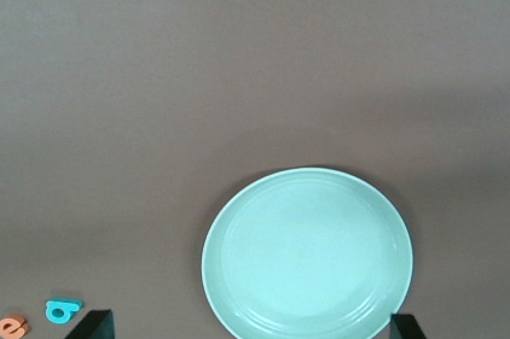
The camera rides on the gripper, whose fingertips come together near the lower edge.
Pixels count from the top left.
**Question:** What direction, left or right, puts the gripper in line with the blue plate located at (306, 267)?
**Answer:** Right

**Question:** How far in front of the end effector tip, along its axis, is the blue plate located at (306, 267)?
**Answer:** 287 millimeters

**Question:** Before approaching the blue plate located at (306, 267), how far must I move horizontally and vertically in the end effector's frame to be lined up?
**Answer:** 32 millimeters right, 85 millimeters down

